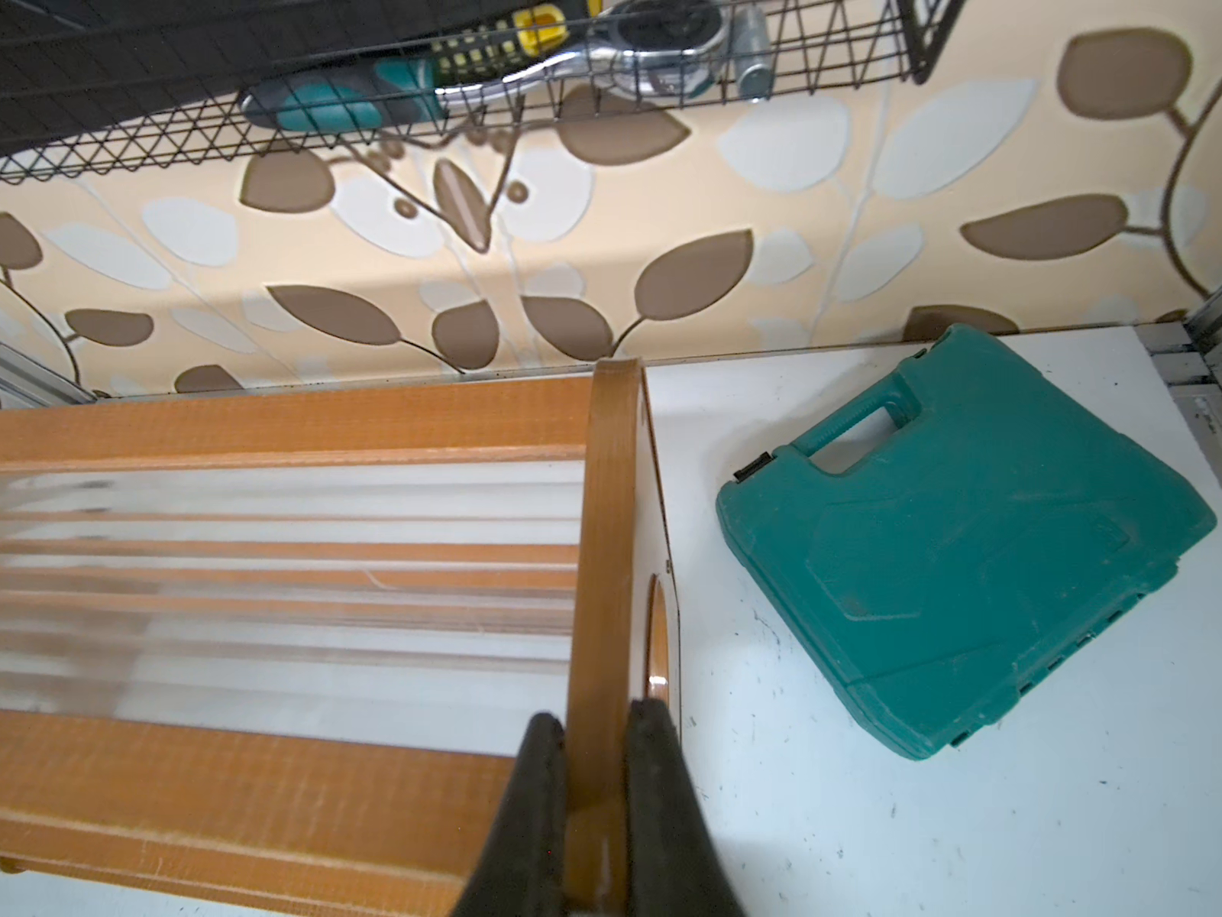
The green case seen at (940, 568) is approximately 9.4 inches in width.
